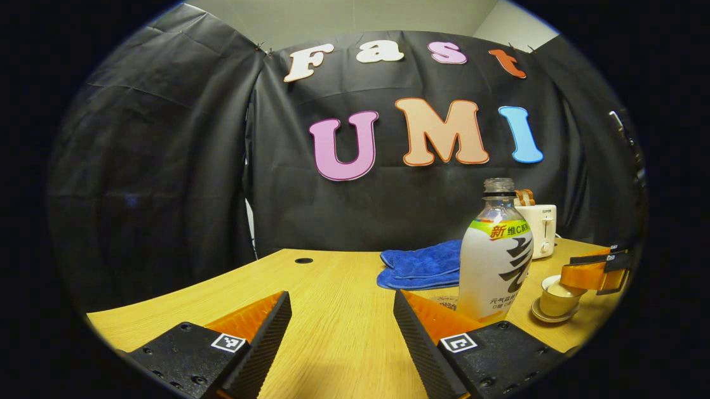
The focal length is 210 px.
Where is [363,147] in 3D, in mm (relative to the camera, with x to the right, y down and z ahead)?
(34, -228, 760)

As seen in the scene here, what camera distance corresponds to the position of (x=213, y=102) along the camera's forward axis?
67.1 centimetres

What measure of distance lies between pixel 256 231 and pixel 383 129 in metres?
0.721

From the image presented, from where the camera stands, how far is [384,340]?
0.197m

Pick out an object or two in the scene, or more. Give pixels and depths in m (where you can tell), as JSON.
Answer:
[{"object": "teacup", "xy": [555, 300]}, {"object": "bottle", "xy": [495, 259], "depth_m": 0.139}]

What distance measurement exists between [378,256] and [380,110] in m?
0.635

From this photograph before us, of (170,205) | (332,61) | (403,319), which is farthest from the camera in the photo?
(332,61)

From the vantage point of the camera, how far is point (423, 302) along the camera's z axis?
0.398 feet

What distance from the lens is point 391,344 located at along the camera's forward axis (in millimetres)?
186

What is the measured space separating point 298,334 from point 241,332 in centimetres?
18.5

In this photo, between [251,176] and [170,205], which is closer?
[170,205]

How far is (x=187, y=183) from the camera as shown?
619 mm

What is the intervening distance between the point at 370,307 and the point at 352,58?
1.122 meters

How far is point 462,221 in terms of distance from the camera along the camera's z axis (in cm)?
68.6

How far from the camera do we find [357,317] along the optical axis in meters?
0.263

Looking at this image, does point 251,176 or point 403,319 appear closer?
point 403,319

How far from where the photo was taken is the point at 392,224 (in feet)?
2.444

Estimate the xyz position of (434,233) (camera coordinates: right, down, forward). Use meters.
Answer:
(0.302, 0.144, 0.715)
